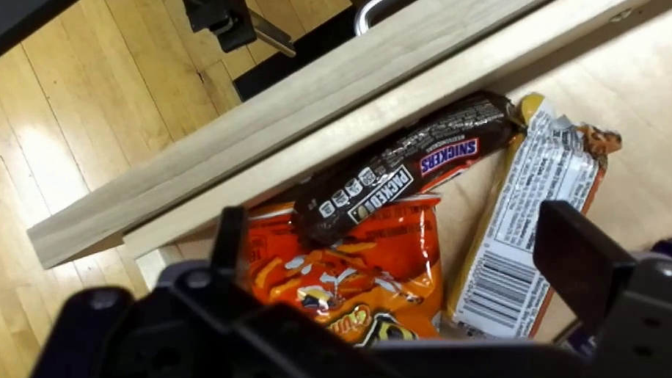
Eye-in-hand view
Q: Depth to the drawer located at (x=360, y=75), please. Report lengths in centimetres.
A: 19.5 cm
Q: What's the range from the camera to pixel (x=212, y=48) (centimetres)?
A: 109.7 cm
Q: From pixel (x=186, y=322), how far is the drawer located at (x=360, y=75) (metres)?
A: 0.118 m
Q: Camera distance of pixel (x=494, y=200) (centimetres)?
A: 26.9 cm
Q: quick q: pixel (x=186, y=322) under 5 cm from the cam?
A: no
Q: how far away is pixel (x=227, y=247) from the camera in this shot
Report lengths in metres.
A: 0.130 m
